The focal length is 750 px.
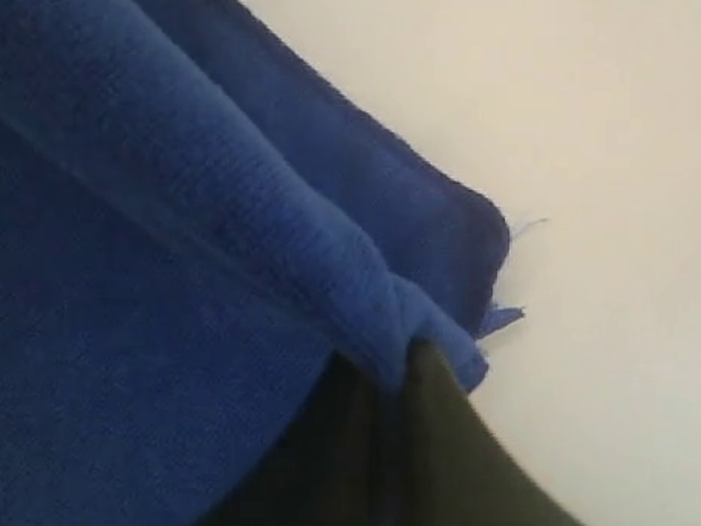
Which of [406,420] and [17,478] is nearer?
[406,420]

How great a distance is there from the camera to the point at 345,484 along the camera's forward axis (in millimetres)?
79

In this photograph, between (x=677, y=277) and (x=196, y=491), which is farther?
(x=677, y=277)

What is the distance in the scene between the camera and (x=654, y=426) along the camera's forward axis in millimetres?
224

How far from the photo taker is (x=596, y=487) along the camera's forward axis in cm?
21.4

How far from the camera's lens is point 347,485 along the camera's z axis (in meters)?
0.079

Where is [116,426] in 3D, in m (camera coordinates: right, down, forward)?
(-0.054, 0.037, 0.182)

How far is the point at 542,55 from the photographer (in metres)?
0.240

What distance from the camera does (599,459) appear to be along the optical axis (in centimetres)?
21.6

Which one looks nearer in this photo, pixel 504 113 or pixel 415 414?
pixel 415 414

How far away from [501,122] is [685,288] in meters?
0.080

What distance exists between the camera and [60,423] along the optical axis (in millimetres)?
180

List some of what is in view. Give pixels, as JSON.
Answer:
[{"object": "blue towel", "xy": [99, 215]}]

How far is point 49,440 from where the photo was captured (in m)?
0.179

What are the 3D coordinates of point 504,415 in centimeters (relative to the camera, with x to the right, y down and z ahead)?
(4.2, 4.2, 21.0)

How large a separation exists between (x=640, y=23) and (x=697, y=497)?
0.513 feet

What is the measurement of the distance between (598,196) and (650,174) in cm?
2.3
